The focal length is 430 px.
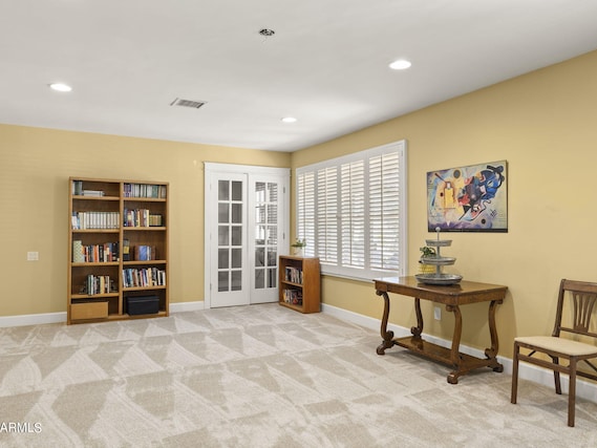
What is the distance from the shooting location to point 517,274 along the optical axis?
3629 mm

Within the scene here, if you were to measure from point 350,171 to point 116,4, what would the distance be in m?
3.65

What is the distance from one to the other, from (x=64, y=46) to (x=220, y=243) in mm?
3930

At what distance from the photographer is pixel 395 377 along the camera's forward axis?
3.58 m

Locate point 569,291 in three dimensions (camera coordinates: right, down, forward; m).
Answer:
(2.02, 0.50, 3.21)

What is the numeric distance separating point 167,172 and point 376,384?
14.2 ft

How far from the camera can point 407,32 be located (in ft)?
9.39

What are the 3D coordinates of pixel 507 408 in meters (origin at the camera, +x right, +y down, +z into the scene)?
(1.43, 1.27, 2.96)

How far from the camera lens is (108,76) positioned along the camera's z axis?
368cm

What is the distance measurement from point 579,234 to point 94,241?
5478 millimetres

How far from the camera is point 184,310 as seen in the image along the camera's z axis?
635cm

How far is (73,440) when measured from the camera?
8.31ft

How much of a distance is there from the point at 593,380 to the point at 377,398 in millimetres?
1533

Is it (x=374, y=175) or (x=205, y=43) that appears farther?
(x=374, y=175)

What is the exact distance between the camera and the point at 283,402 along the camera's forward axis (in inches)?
120

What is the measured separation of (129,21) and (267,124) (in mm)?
2707

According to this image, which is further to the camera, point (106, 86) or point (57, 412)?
point (106, 86)

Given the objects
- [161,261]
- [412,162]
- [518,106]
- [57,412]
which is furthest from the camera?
[161,261]

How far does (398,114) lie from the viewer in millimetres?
4869

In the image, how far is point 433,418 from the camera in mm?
2825

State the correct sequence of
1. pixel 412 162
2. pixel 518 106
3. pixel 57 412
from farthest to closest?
1. pixel 412 162
2. pixel 518 106
3. pixel 57 412

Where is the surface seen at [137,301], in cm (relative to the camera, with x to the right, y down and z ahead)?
(-212, 102, 573)
